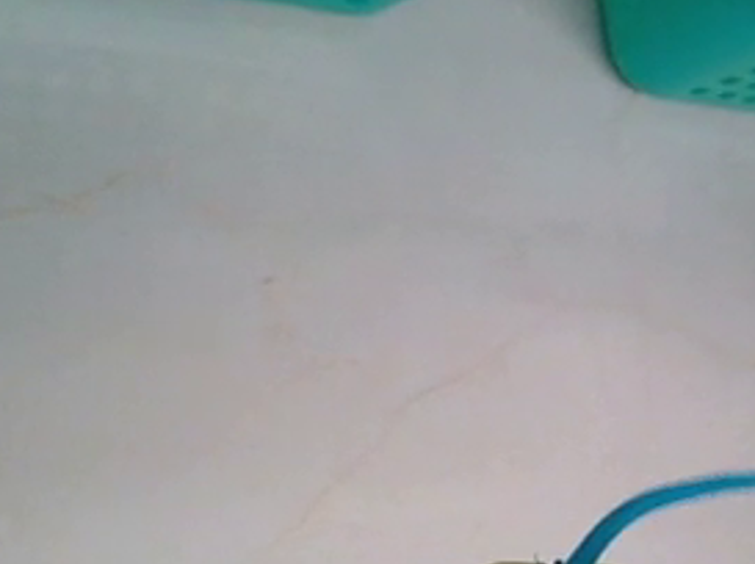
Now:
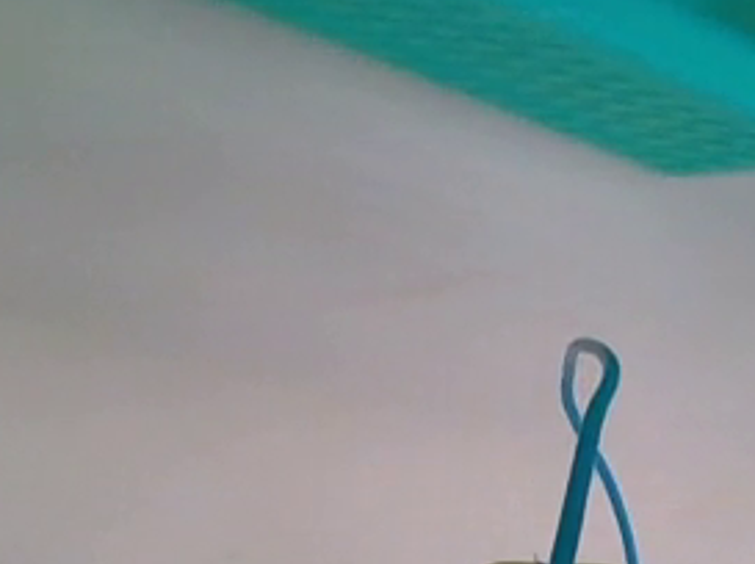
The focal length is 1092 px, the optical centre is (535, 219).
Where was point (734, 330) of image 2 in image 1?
[475, 170]
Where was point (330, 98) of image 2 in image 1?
out of view
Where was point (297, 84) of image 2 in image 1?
out of view
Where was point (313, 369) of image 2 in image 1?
out of view
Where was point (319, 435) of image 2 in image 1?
out of view
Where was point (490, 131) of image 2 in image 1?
[126, 3]
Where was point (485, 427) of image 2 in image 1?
[173, 336]
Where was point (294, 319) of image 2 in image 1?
out of view
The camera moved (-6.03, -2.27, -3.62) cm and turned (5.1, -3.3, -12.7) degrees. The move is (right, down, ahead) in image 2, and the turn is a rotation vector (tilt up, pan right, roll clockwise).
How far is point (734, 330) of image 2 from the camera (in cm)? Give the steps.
In image 1: (475, 170)
Lens distortion: small
With the camera's turn undone = (475, 170) rotated by (-5.1, 3.3, 12.7) degrees = (539, 261)
Disparity in x = 539 - 734 = -195 px
Pixels from centre = 539 - 535 = 4 px
Depth = (focal length × move right - pixels from centre × move ahead) / disparity = (1092 × (-6.03) - 4 × (-3.62)) / (-195) = (-6584.76 - (-14.48)) / (-195) = -6570.28 / (-195) = 33.7 cm
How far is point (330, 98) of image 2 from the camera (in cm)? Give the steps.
In image 1: out of view, so can't triangulate
Depth ≈ 28.7 cm
